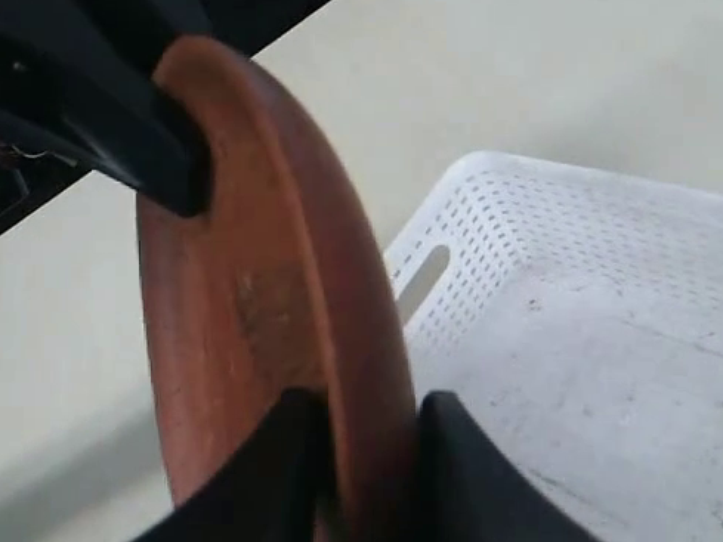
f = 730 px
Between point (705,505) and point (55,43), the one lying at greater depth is point (705,505).
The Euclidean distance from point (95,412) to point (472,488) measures 50.8cm.
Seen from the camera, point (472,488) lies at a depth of 8.5cm.
